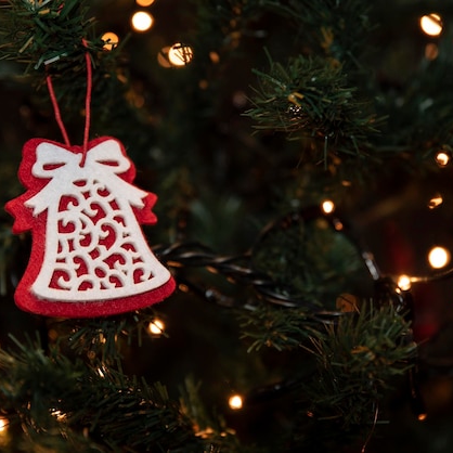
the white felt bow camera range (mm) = 370
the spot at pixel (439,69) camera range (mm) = 451
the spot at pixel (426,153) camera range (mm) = 405
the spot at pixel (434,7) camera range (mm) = 511
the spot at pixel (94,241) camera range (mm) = 360
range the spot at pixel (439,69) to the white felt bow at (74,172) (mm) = 193
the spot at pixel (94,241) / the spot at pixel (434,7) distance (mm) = 259
